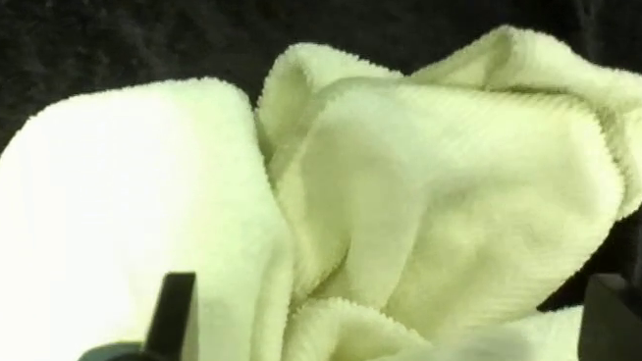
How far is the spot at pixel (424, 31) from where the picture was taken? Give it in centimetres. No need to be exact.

24 cm

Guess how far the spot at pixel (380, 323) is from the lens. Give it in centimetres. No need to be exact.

20 cm

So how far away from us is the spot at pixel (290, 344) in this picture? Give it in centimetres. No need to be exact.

19 cm

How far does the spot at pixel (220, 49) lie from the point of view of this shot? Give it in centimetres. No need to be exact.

23 cm

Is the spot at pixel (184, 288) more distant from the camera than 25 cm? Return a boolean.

false

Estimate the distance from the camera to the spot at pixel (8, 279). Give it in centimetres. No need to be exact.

18 cm

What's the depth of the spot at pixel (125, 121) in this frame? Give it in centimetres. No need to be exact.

18 cm

